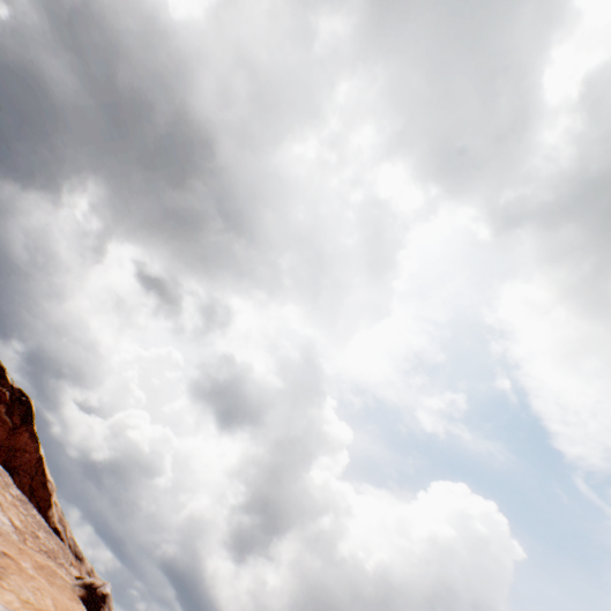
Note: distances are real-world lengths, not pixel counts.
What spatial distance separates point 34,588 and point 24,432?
149 ft

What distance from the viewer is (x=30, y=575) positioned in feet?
40.5

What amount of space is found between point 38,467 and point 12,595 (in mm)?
47233

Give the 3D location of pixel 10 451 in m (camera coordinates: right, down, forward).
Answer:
(-35.26, 17.62, 46.04)

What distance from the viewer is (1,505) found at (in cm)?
2955

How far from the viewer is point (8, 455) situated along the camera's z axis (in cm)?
4547

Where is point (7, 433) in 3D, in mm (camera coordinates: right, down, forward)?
(-36131, 15720, 46635)

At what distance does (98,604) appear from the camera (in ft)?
81.8

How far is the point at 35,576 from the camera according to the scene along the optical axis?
12.7 meters

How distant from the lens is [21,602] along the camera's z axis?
1026 cm

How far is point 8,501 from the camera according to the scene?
103ft

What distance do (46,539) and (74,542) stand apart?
26699mm

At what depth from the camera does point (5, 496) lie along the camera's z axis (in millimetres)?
31536

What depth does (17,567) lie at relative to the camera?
1213cm

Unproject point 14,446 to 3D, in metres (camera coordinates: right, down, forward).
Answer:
(-35.26, 17.26, 46.57)
